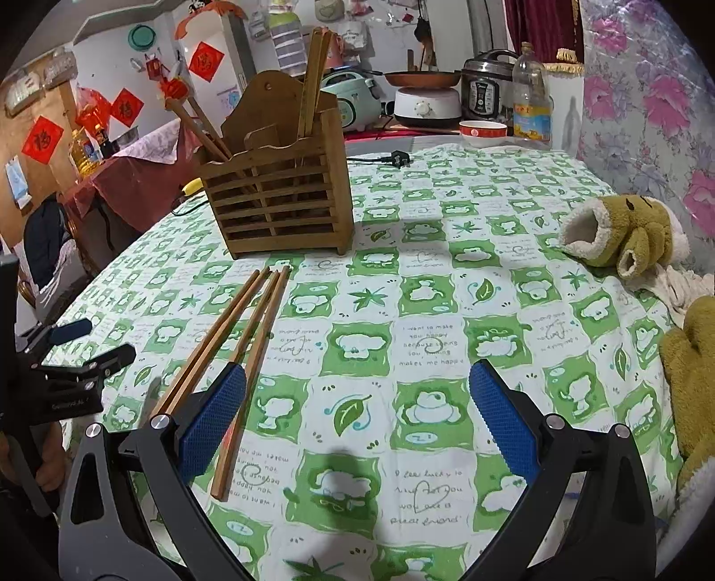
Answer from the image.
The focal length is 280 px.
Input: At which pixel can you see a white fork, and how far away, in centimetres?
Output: I can't spot any white fork.
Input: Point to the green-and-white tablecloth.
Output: (429, 344)
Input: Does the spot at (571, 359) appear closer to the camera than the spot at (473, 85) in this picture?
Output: yep
